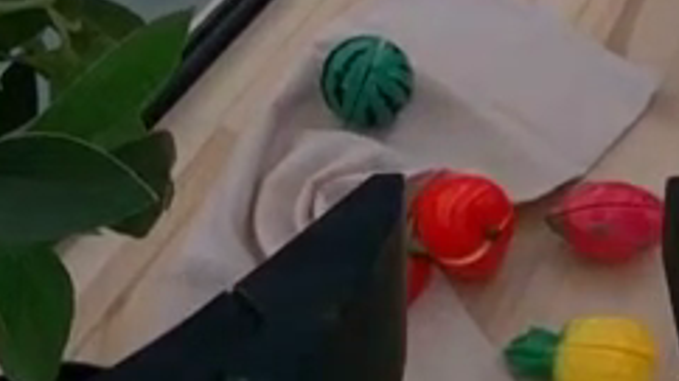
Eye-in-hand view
Prompt: Given that the beige cloth at <523, 105> won't move, must the green striped ball go left or right to reach it?
A. right
B. left
Response: A. right

Prompt: Can you confirm whether the green striped ball is wider than 4 cm?
A. No
B. Yes
Response: B. Yes

